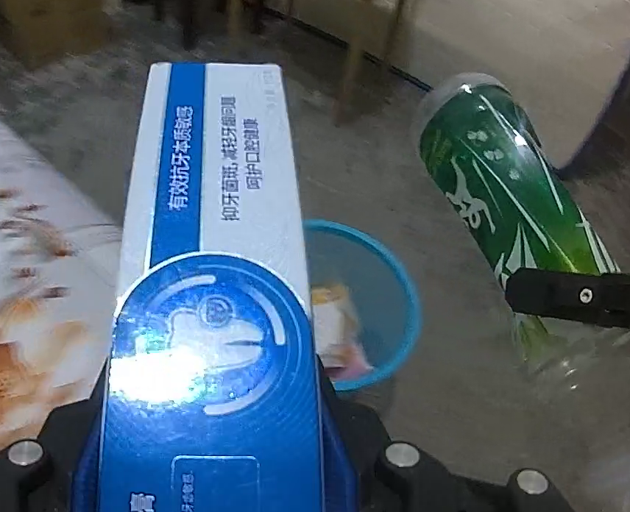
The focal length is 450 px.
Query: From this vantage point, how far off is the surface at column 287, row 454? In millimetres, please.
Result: It's 84 millimetres away.
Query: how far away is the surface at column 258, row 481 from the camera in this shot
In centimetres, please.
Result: 8.0 centimetres or so.
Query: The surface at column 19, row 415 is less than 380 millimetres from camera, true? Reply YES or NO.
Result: YES
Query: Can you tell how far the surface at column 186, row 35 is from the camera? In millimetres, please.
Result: It's 1199 millimetres away.
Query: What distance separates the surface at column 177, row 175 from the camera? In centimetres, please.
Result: Roughly 11.9 centimetres from the viewpoint.
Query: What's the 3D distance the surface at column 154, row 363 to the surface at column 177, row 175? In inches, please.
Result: Best guess: 2.1 inches.
